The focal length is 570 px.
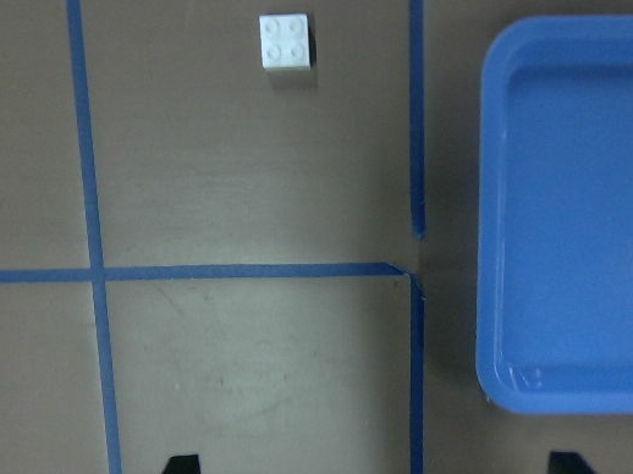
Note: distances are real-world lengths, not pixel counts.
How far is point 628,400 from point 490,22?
0.897 ft

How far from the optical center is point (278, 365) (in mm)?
422

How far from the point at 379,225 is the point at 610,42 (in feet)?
0.610

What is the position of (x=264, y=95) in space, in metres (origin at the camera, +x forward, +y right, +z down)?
(0.395, -0.036, -0.097)

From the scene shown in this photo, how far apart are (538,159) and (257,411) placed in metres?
0.275

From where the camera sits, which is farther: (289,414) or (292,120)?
(289,414)

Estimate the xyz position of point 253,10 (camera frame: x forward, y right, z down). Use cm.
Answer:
(38.8, -4.2, -15.3)

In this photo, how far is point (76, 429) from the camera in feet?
1.437

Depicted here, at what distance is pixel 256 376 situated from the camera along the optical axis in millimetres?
425

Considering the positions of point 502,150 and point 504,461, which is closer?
point 502,150

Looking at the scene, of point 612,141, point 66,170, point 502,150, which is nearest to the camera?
point 502,150

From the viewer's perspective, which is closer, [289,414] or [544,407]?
[544,407]

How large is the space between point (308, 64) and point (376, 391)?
24.1cm

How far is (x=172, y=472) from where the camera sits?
0.133 metres

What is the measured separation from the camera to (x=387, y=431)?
0.425 m

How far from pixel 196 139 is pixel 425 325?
0.697ft

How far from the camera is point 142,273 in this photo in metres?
0.418

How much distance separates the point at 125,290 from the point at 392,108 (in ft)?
0.767

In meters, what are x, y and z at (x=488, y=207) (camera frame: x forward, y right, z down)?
(0.361, 0.111, -0.019)

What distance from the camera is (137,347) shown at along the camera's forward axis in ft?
1.398

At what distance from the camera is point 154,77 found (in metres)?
0.397

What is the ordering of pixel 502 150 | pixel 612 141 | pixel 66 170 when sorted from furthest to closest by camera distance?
pixel 66 170 > pixel 612 141 > pixel 502 150

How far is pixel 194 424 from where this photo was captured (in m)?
0.432
